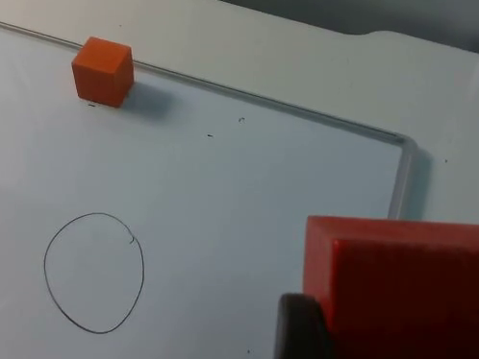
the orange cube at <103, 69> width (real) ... 0.072 m.
